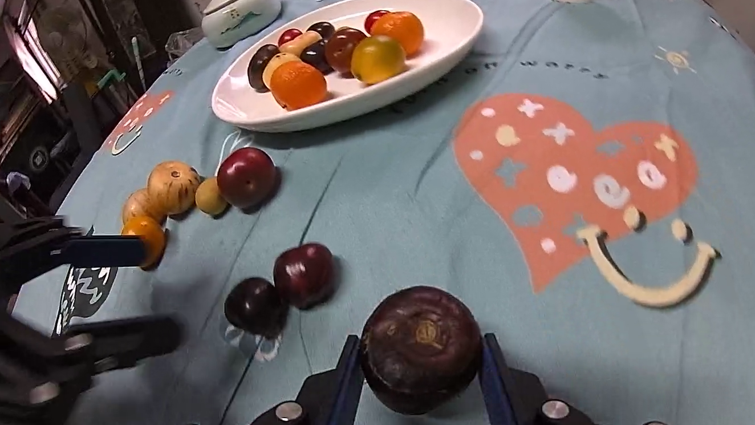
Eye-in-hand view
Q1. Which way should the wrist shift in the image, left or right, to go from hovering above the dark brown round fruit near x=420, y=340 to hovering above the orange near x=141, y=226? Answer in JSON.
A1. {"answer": "left"}

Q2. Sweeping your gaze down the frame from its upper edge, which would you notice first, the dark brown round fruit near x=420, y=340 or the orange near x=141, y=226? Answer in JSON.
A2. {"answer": "the orange"}

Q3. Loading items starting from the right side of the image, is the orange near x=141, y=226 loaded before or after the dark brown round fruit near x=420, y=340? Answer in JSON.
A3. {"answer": "after"}

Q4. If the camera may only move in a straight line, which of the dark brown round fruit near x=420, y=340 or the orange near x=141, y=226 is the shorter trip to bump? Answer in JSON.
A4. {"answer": "the dark brown round fruit"}

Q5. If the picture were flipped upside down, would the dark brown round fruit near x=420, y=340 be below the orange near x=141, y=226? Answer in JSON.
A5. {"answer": "no"}

